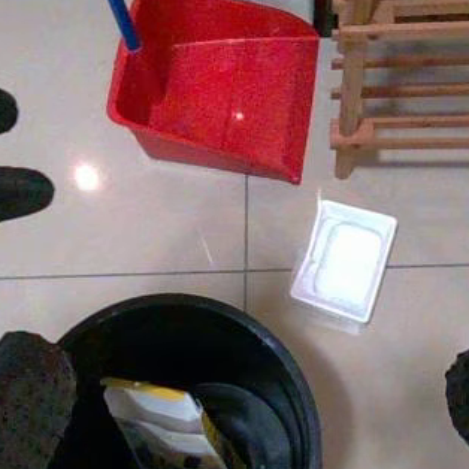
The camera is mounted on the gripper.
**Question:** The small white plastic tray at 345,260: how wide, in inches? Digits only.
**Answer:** 3.9

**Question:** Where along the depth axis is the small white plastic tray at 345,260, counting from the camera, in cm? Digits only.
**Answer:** 74.2

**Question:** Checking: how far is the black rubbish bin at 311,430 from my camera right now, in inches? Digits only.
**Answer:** 18.3

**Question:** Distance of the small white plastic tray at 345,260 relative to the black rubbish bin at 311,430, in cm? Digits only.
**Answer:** 32.7

